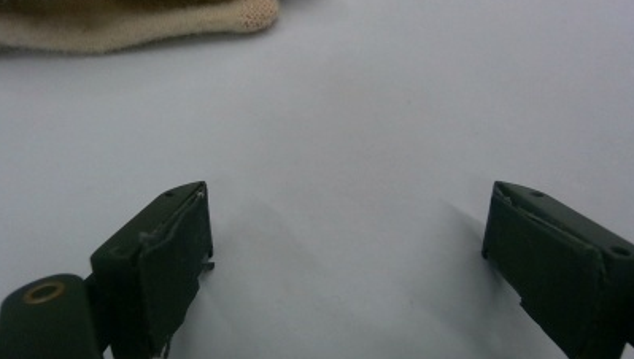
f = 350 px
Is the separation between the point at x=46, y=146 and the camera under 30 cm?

Yes.

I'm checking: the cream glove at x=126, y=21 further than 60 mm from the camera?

Yes.

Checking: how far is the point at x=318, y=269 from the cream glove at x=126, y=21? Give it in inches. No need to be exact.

5 in.

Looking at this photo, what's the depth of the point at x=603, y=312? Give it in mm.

60 mm.

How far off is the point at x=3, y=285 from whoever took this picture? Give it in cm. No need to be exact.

10 cm.

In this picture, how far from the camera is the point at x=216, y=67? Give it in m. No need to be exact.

0.14 m.

